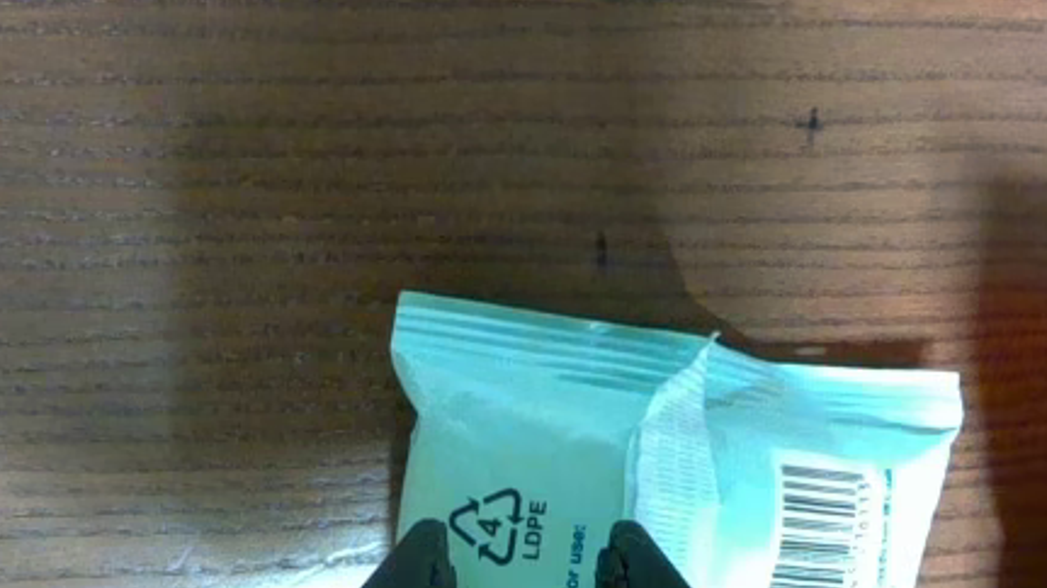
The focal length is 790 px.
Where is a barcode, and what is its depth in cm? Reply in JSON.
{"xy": [822, 494], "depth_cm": 11.0}
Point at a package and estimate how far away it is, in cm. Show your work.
Position in the image: (596, 421)
Opposite edges: (403, 501), (915, 576)
Size in the image = √((915 - 403)² + (576 - 501)²) = 517 px
True size ≈ 7.5 cm
Depth = focal length · true size / size in the image = 790 · 7.5 / 517 = 11.5 cm
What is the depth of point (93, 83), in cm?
10.3
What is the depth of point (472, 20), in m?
0.110
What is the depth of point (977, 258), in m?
0.128
